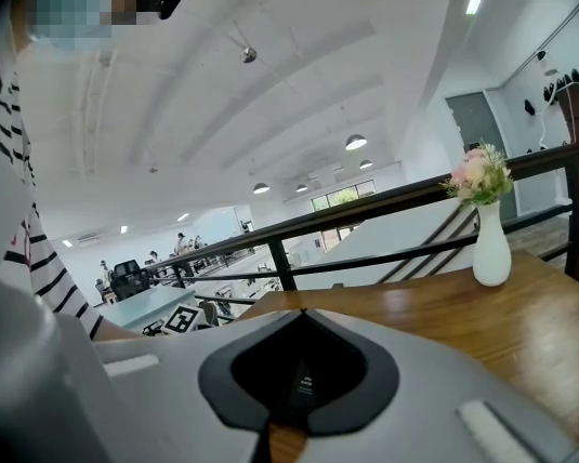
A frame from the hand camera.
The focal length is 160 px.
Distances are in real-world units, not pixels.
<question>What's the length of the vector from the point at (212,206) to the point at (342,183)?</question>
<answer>approximately 5.27 m</answer>
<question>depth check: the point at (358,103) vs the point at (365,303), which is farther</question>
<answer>the point at (358,103)</answer>
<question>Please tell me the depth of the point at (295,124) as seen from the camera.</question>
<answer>approximately 4.66 m</answer>
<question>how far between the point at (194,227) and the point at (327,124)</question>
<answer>approximately 6.01 m</answer>
